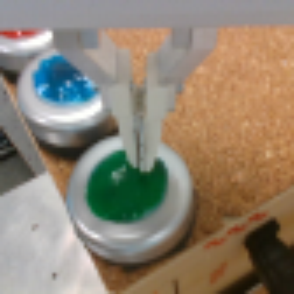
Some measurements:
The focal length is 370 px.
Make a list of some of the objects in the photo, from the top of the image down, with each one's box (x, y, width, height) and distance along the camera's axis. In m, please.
1. wooden board: [42, 28, 252, 262]; 0.247 m
2. blue push button: [32, 56, 66, 49]; 0.219 m
3. green push button: [88, 150, 80, 74]; 0.181 m
4. metal plate: [0, 175, 105, 119]; 0.660 m
5. black plastic part: [245, 220, 49, 74]; 0.265 m

